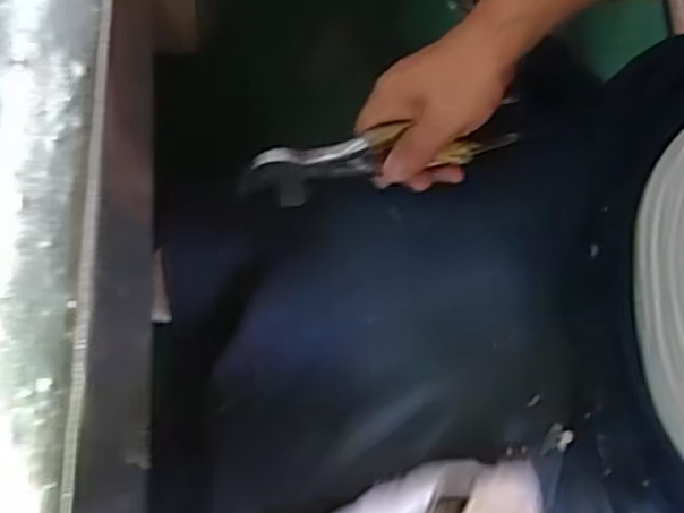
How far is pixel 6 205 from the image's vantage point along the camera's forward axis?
1.260 feet

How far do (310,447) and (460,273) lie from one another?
164mm

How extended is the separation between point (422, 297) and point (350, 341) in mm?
65

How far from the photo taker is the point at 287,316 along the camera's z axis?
0.573 m

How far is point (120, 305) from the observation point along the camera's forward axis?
1.273ft

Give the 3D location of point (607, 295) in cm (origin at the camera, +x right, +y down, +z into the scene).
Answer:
(17.7, 2.5, 49.4)

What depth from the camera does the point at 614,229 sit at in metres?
0.486

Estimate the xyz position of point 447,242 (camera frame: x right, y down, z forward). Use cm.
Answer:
(7.6, -1.1, 52.8)

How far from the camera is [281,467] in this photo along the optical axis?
0.556 m

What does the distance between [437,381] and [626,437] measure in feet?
0.432

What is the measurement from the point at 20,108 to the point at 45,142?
0.025m

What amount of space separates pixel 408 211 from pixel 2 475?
0.292 meters

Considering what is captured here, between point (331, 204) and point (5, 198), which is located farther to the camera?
point (331, 204)

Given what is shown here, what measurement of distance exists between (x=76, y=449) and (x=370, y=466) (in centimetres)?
23.2

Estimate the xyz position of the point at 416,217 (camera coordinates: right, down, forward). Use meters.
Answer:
(0.053, -0.028, 0.529)

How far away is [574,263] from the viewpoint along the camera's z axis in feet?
1.644

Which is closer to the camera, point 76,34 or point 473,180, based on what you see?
point 76,34

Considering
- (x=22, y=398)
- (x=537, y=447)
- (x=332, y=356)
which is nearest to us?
(x=22, y=398)

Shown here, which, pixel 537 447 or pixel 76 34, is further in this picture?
pixel 537 447

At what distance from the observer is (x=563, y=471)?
1.648 ft

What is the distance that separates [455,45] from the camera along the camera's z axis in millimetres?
455

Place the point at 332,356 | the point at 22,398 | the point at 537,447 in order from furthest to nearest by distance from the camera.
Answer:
the point at 332,356
the point at 537,447
the point at 22,398

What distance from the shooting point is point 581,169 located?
492mm
